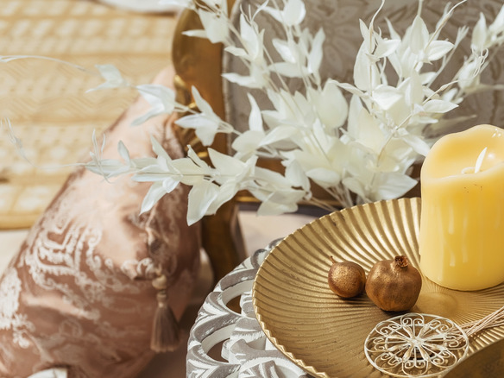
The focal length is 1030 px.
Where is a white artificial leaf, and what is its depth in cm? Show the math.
Location: (331, 106)
Opposite edges: (329, 82), (333, 128)
Span in pixels = √((333 − 329)² + (128 − 82)²) = 46 px
Physical span ≈ 3.9 cm
Depth = focal length × physical span ÷ span in pixels = 1030 × 3.9 ÷ 46 = 87.3 cm
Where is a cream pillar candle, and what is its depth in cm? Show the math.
Location: (470, 208)
Opposite edges: (458, 289), (482, 125)
Span in pixels = √((482 − 458)² + (289 − 125)²) = 166 px
Physical span ≈ 12.6 cm
Depth = focal length × physical span ÷ span in pixels = 1030 × 12.6 ÷ 166 = 78.2 cm
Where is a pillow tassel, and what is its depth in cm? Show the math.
Location: (164, 320)
Opposite edges: (160, 274), (166, 351)
Span in pixels = √((166 − 160)² + (351 − 274)²) = 77 px
Physical span ≈ 8.1 cm
Depth = focal length × physical span ÷ span in pixels = 1030 × 8.1 ÷ 77 = 108.4 cm
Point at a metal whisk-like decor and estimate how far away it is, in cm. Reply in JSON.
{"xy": [438, 337], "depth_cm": 73.9}
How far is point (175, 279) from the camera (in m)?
1.160
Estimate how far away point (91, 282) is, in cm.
111.0
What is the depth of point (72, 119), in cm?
141.0
